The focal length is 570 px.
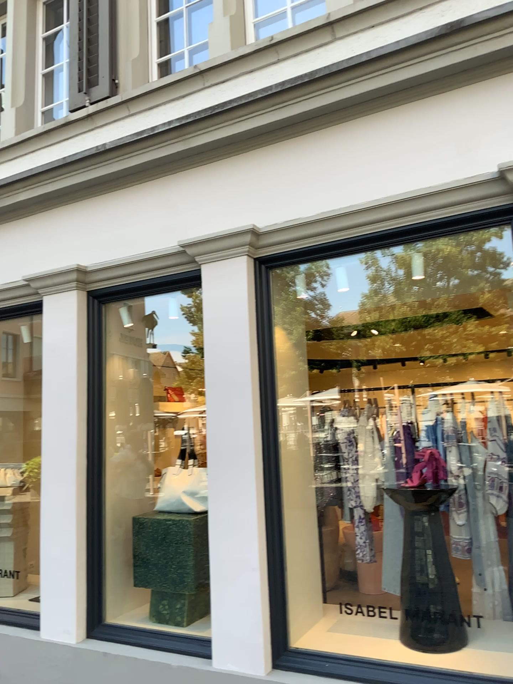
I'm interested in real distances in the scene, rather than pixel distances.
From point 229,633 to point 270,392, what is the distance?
1.27 meters

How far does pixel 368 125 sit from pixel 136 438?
2516 mm

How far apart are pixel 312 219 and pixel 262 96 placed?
2.29 ft

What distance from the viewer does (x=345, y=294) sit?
3955mm

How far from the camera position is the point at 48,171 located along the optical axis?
12.2ft

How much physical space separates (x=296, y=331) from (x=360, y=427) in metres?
0.78

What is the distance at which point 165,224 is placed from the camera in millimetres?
3461

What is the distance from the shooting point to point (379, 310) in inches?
153

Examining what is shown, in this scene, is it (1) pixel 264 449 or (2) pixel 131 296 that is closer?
(1) pixel 264 449

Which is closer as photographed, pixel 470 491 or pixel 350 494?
pixel 470 491

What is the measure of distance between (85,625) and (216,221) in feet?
8.45

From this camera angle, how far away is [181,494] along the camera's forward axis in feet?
12.1

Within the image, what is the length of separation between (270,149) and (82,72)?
1.72 metres

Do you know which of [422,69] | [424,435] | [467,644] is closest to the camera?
[422,69]

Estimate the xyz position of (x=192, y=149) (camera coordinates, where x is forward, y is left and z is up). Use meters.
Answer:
(3.30, 0.38, 1.10)

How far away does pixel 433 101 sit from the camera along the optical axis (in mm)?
2773

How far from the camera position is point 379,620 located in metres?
3.33

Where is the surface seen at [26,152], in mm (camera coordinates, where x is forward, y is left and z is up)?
(4074, 1652, 1344)

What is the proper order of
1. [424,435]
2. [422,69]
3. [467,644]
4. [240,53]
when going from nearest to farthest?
[422,69] < [467,644] < [240,53] < [424,435]

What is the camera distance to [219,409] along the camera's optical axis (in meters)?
3.13

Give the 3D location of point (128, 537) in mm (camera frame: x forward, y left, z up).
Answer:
(3881, 882, -1344)

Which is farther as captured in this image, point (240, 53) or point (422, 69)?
point (240, 53)

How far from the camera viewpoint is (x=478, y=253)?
353 centimetres
